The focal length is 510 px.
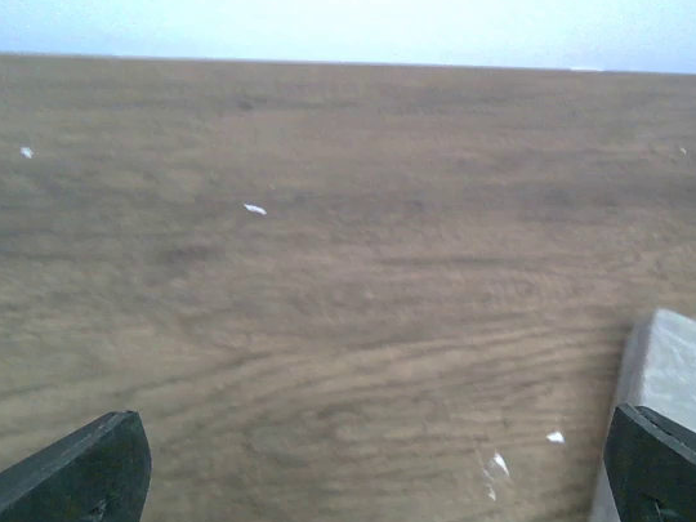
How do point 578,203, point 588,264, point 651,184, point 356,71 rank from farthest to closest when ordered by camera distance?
point 356,71, point 651,184, point 578,203, point 588,264

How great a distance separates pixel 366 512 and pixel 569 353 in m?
0.157

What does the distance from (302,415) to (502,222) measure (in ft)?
0.715

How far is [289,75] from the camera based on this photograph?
0.517 metres

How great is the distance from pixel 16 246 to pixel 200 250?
4.46 inches

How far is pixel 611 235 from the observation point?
1.267ft

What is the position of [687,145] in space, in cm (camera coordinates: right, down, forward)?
(35.0, -12.0, 49.7)

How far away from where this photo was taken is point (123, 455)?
89mm

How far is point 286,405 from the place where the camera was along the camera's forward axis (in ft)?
0.879

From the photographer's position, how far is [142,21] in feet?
1.697

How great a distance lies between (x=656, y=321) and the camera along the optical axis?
0.927 ft

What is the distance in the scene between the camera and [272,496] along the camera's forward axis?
0.774 feet

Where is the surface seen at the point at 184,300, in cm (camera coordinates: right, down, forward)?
(-9.8, 2.4, 30.9)

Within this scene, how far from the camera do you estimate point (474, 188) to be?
1.354ft

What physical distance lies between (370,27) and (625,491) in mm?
559

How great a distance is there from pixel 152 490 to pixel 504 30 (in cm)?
58.2

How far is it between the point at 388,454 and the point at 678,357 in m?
0.167

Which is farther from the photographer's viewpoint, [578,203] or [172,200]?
[578,203]

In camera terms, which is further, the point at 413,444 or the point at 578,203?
the point at 578,203

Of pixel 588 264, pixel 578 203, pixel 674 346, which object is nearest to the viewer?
pixel 674 346

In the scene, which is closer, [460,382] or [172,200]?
[460,382]

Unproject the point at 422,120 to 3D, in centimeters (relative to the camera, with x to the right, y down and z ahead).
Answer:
(7.1, -13.5, 48.0)

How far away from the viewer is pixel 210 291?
0.316 m
